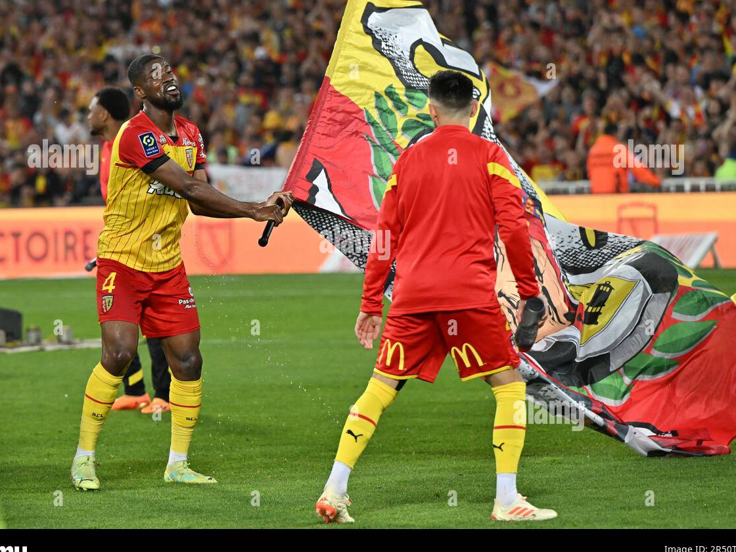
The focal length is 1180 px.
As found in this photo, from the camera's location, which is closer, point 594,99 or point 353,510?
point 353,510

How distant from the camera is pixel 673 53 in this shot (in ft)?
68.0

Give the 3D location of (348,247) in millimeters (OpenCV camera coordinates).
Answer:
(-115, -169, 6987)

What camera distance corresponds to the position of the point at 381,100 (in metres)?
7.33

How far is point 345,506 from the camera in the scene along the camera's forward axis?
526 centimetres

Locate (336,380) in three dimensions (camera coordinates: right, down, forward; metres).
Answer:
(-0.27, 0.89, 10.05)

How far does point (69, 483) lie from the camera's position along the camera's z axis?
20.7ft

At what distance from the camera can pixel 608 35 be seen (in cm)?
2112

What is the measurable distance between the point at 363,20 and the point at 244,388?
385 cm

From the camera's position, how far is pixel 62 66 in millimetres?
24515

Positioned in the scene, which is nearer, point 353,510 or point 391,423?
point 353,510

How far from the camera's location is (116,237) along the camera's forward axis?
620 cm

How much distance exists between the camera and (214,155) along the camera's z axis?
68.6ft

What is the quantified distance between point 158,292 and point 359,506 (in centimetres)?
158

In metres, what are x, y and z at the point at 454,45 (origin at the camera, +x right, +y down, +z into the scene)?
(0.57, -1.51, 7.74)

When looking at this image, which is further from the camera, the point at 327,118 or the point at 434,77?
the point at 327,118

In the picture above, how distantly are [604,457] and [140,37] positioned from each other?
20392 millimetres

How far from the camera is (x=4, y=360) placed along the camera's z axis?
38.4 ft

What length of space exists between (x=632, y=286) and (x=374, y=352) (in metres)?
4.89

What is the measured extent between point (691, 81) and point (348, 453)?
1641 centimetres

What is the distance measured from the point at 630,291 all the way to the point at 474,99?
1841mm
